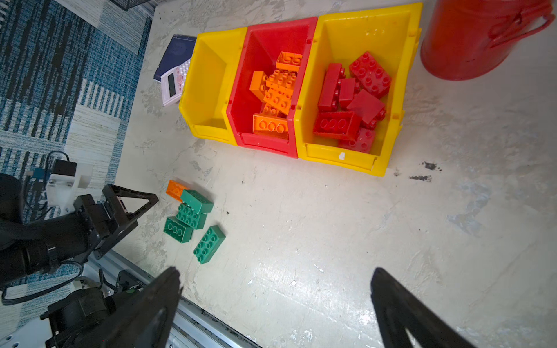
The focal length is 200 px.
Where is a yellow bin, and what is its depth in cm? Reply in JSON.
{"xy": [383, 32], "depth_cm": 25.1}
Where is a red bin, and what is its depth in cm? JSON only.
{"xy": [476, 30], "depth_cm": 18.8}
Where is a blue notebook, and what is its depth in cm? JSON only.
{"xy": [178, 52], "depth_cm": 52.0}
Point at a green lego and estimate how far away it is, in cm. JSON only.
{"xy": [211, 239], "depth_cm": 36.8}
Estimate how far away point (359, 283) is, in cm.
27.2
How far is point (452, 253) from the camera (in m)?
0.234
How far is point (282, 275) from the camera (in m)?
0.321
